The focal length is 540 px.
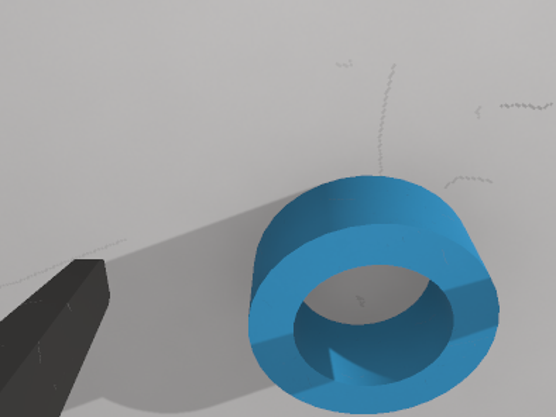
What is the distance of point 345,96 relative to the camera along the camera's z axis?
10.3cm

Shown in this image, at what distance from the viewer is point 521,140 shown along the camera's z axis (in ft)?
0.351

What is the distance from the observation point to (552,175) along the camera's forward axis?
0.111 metres

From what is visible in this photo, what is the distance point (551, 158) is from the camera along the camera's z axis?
0.109m

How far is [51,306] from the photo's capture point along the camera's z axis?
0.084 m

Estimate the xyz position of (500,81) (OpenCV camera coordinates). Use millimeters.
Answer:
(42, -24, 101)

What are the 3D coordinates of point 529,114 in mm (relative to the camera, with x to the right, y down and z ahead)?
(50, -19, 104)

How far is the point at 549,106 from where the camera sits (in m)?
0.103

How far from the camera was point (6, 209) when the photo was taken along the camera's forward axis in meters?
0.118

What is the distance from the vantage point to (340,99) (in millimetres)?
104

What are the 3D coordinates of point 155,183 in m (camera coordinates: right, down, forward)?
(-0.025, -0.005, 0.114)

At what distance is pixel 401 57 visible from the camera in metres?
0.099
